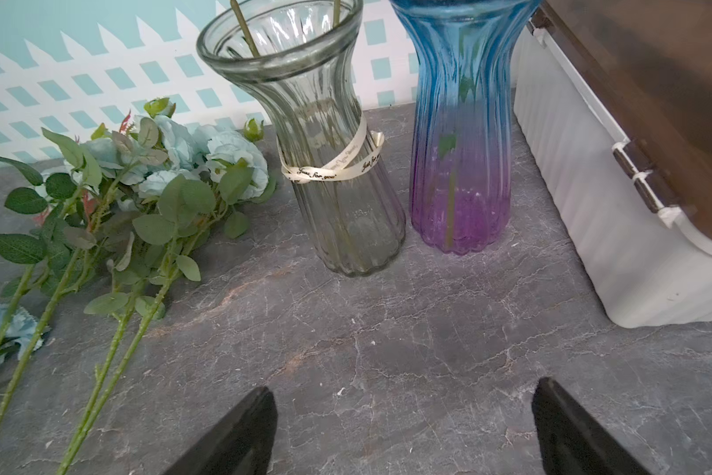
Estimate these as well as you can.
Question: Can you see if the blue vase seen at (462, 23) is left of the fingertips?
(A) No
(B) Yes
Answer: (A) No

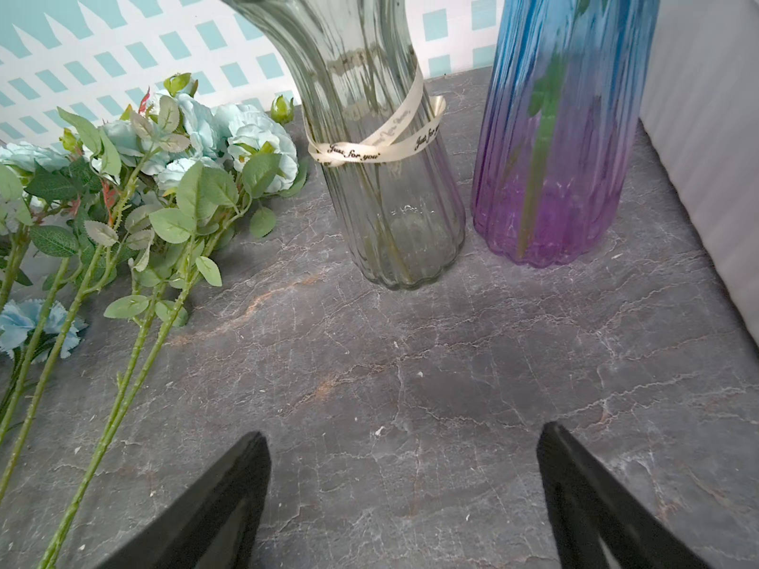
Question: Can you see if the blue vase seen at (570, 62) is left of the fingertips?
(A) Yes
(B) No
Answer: (B) No

